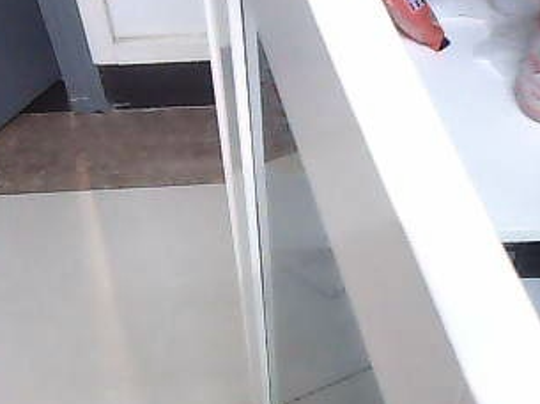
Operator: From the camera, how far is pixel <48, 310>?
(1) 5.3 m (2) 2.5 m (3) 11.2 m (4) 1.2 m
Robot: 4
Operator: depth from camera for pixel <11, 54>
(1) 4.2 m (2) 2.4 m (3) 1.3 m
Robot: 3
Operator: how far apart pixel <91, 341> and pixel <11, 54>
(1) 0.5 m (2) 1.1 m
Robot: 1
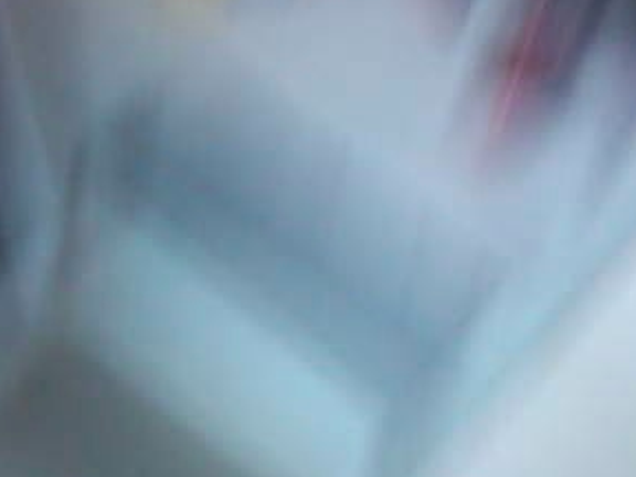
Operator: From the camera, how far is pixel <628, 391> (m)? A rough figure will do.
Robot: 0.3 m
Operator: depth from camera for pixel <575, 429>
(1) 0.3 m (2) 0.4 m (3) 0.2 m (4) 0.7 m
Robot: 1
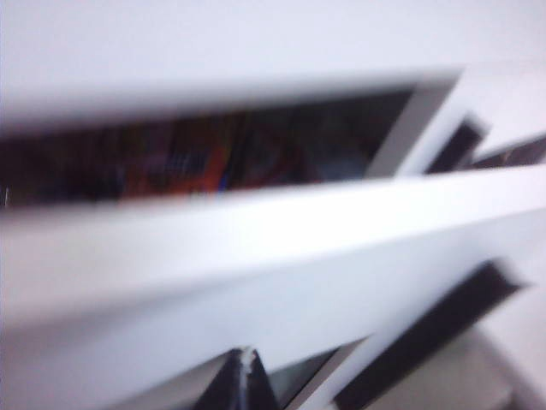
Operator: From the camera, how far is pixel <395, 138>?
(1) 0.2 m (2) 0.1 m (3) 0.3 m
Robot: 1
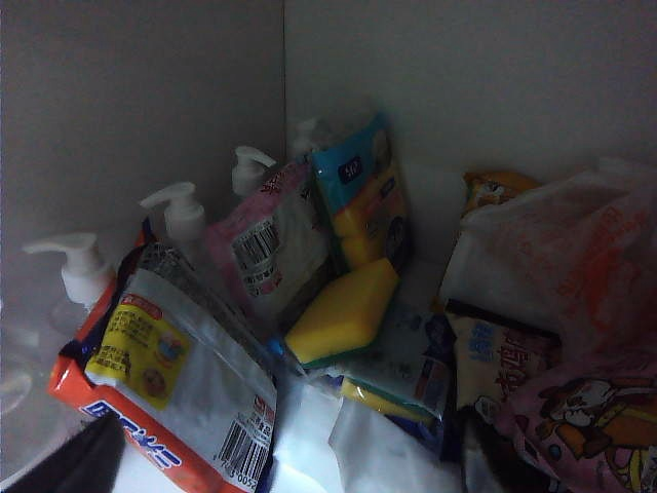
Operator: From the camera, how far is pixel <122, 221>?
(1) 0.3 m (2) 0.2 m (3) 0.1 m
Robot: 1
